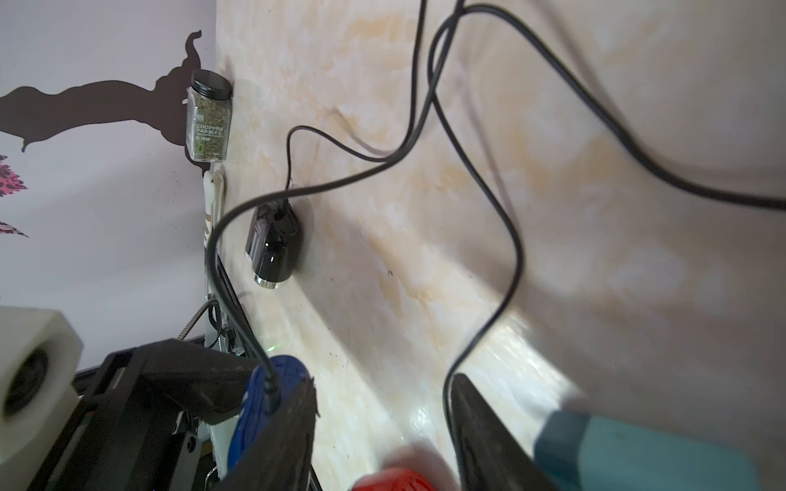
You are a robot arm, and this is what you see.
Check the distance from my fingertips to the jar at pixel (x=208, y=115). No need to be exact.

15 inches

